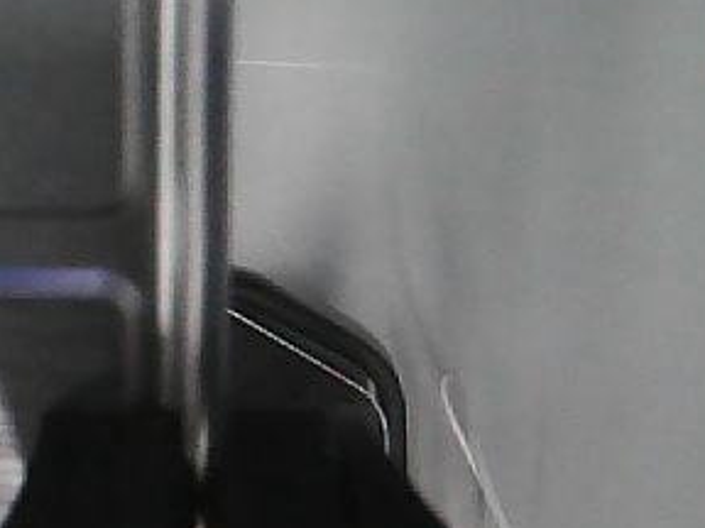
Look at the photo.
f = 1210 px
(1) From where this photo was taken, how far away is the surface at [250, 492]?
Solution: Estimated at 4.0 inches.
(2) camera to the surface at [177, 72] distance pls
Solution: Around 4.7 inches.
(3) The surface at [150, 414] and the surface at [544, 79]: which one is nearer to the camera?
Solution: Looks like the surface at [150, 414].
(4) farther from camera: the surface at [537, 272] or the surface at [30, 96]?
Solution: The surface at [537, 272], I'd say.
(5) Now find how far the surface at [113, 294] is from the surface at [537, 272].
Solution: Roughly 35.3 inches in a straight line.
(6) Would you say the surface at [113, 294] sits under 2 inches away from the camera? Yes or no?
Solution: no
